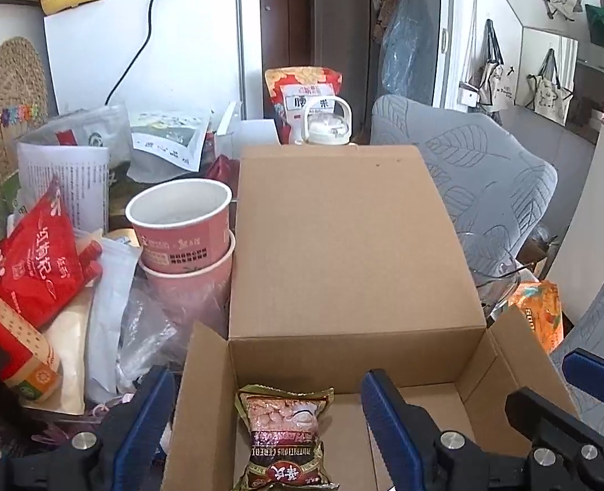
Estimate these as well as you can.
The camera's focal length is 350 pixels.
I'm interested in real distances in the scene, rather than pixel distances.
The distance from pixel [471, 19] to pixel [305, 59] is 2279 mm.
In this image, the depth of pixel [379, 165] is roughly 395 mm.
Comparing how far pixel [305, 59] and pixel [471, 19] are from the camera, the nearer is pixel [471, 19].
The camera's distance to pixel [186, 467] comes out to 148 mm.
